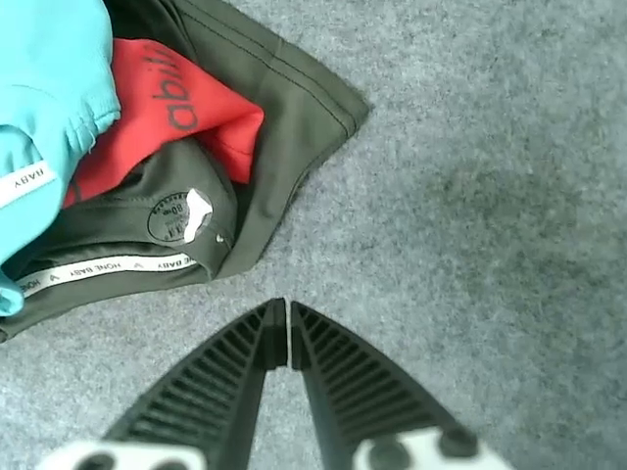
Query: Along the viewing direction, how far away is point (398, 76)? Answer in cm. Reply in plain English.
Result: In this image, the depth of point (398, 76) is roughly 24.2 cm.
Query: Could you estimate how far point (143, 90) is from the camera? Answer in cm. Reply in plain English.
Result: Relative to the camera, point (143, 90) sits at a depth of 19.0 cm.
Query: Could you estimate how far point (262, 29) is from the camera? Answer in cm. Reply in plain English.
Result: The z-distance from the camera to point (262, 29) is 24.7 cm.
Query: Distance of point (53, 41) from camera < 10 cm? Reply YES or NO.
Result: NO.
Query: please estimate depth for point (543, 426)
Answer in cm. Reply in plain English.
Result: In camera coordinates, point (543, 426) has a depth of 22.7 cm.
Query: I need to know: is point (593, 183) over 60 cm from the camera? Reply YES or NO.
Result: NO.
